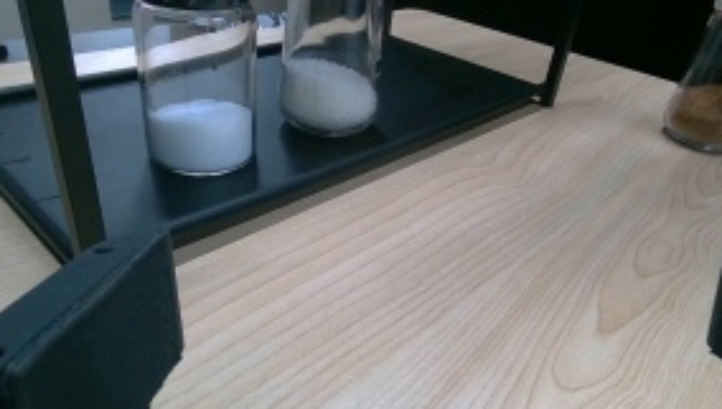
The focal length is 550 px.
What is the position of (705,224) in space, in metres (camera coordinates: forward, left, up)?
(0.324, -0.209, -0.012)

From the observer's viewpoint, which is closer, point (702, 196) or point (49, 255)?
point (49, 255)

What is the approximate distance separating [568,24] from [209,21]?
1.082 ft

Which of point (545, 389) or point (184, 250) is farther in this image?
point (184, 250)

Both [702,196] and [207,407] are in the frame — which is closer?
[207,407]

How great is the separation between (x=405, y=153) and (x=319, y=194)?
80 mm

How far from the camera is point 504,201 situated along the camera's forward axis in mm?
326

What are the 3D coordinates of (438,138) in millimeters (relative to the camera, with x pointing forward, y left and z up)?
(392, -55, 47)

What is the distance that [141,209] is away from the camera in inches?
10.40

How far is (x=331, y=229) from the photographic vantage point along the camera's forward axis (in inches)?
11.05

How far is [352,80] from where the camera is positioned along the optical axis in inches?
13.38

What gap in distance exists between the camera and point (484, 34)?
73.5 centimetres

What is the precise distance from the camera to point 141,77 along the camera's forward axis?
0.280m

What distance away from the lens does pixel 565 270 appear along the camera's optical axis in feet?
0.880

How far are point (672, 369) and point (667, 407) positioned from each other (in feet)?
0.075

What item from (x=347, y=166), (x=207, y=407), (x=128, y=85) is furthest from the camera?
(x=128, y=85)

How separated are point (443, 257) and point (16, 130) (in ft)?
0.830

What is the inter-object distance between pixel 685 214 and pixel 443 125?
0.165 metres

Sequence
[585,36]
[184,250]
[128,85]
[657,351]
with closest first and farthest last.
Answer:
1. [657,351]
2. [184,250]
3. [128,85]
4. [585,36]

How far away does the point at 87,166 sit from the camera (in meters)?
0.189

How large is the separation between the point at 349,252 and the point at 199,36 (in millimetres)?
122

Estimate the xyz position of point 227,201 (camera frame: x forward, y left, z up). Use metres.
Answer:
(0.274, 0.065, 0.001)

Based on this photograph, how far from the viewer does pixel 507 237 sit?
11.42 inches
